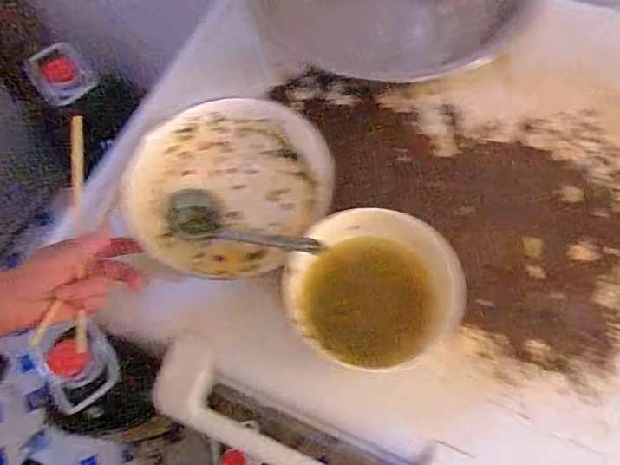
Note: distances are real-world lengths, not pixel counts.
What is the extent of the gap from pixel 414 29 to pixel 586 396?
52.0 cm

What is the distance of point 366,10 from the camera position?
2.324ft

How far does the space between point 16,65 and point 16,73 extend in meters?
0.018

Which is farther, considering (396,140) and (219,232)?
(396,140)

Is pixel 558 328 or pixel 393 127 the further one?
pixel 393 127

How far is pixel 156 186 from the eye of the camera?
53.0 centimetres

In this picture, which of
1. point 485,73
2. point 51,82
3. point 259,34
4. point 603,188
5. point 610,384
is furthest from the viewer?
point 51,82

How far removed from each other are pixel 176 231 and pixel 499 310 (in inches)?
13.69

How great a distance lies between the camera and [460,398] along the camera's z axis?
1.541ft

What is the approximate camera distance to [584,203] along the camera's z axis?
21.56 inches

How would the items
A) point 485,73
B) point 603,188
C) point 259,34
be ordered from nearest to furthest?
1. point 603,188
2. point 485,73
3. point 259,34

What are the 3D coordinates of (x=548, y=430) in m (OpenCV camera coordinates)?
(0.222, 0.184, 0.456)

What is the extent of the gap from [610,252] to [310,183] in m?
0.330

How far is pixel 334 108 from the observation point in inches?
24.23

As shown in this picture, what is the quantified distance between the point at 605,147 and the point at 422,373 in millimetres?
350

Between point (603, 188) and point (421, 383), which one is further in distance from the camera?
point (603, 188)

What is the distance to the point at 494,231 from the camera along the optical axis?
0.532 meters

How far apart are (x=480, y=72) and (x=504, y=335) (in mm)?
334

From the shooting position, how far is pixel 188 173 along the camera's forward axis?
1.819 feet

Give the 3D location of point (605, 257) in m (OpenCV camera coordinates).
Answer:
(0.315, 0.026, 0.523)

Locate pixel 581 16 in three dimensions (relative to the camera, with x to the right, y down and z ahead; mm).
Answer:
(356, -283, 644)

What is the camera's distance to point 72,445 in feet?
3.724

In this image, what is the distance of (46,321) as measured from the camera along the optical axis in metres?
0.449
